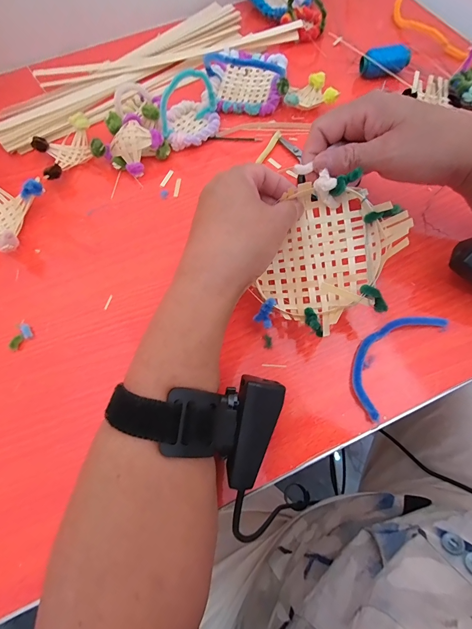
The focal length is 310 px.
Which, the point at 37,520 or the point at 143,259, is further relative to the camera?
the point at 143,259

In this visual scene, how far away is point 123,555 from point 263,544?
315 millimetres

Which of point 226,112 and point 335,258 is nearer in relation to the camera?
point 335,258

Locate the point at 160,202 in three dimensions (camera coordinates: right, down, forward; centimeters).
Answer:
(-8.0, -11.8, 32.4)

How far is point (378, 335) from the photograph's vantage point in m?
0.256

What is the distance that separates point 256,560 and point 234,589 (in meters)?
0.039

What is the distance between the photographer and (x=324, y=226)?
0.839 ft

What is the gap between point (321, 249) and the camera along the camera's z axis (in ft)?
0.843

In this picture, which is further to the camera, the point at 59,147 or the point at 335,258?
the point at 59,147

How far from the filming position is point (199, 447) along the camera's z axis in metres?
0.167

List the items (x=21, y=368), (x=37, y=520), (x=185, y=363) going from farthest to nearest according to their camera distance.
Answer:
(x=21, y=368)
(x=37, y=520)
(x=185, y=363)

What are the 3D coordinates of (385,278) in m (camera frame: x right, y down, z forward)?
(0.136, -0.032, 0.279)

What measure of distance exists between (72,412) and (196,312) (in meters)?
0.156

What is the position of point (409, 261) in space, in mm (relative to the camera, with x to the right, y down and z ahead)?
(162, -50, 286)

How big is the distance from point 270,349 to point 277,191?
0.132 metres

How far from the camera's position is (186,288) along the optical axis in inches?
7.04

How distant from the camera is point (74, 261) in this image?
0.304 metres

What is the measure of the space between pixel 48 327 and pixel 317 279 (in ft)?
0.794

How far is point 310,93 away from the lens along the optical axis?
36.8 centimetres

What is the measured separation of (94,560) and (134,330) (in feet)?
0.541

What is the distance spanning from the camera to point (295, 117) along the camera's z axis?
365 mm

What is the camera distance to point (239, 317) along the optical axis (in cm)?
27.2

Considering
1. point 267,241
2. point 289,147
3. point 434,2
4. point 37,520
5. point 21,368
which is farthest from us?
point 434,2
